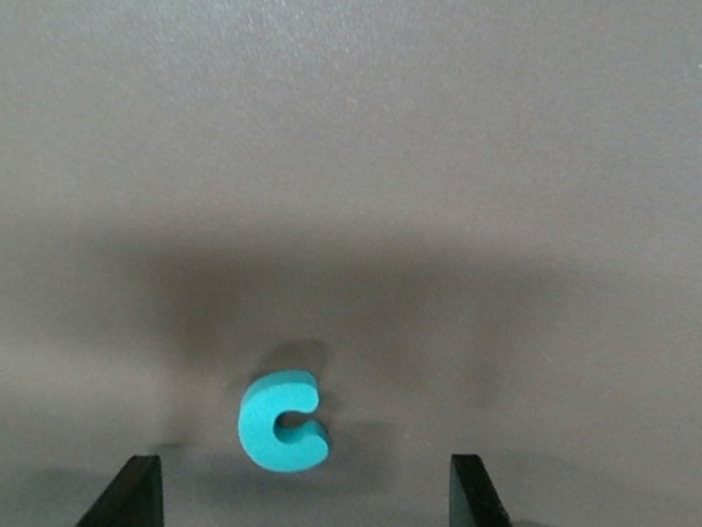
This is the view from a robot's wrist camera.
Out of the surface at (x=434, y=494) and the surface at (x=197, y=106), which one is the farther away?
The surface at (x=434, y=494).
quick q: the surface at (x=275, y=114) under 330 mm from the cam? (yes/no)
Yes.
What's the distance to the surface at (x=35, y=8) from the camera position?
132 mm.
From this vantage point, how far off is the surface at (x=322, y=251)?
153 mm.
